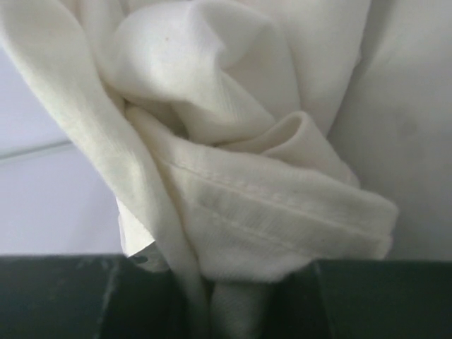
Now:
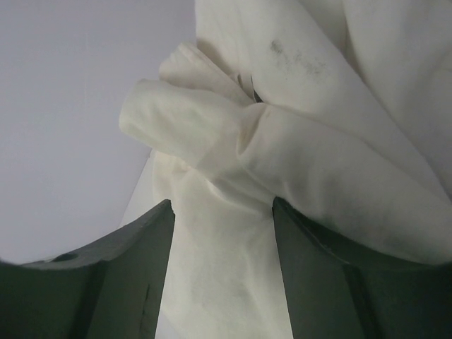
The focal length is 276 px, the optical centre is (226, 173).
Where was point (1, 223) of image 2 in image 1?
out of view
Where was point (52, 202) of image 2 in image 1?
out of view
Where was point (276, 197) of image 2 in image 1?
moved
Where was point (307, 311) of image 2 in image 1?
on the gripper
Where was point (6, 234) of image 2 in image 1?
out of view
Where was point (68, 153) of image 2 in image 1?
out of view
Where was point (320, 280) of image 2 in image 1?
on the gripper
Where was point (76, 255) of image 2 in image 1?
on the gripper
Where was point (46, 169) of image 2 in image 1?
out of view
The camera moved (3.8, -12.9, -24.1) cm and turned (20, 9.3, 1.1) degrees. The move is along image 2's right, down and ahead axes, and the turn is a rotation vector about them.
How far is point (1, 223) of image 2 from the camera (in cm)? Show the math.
In image 1: out of view, so can't triangulate
Depth ~ 52.3 cm
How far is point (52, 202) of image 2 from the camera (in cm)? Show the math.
In image 1: out of view, so can't triangulate
Depth ~ 51.3 cm
